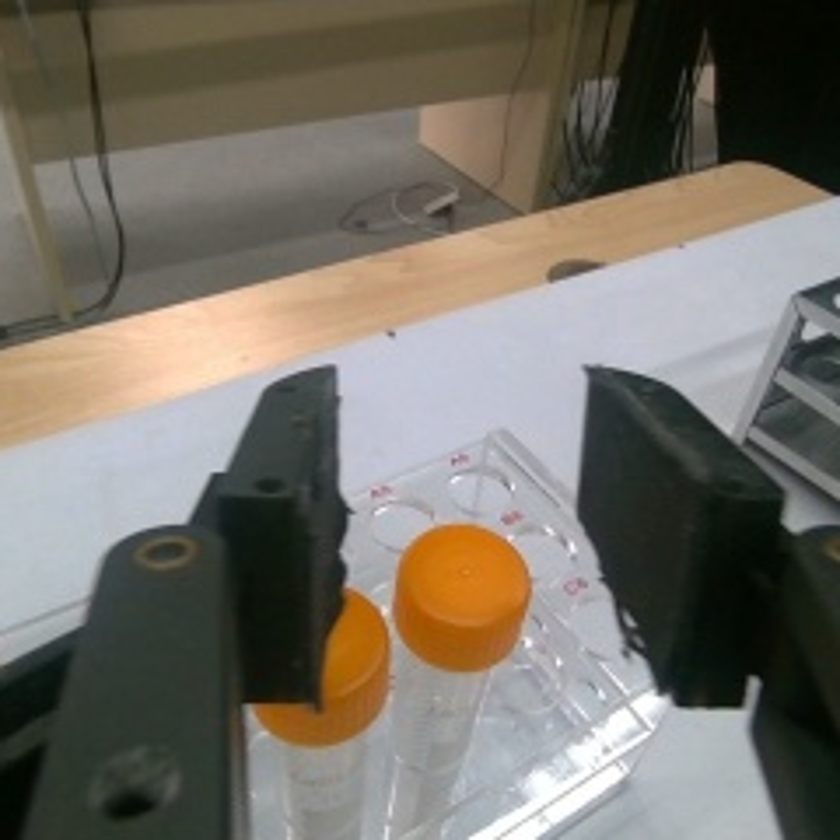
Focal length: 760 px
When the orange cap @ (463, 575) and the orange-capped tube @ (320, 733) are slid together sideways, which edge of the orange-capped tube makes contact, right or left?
Right.
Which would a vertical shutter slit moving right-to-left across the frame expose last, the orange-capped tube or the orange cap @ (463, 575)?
The orange-capped tube.
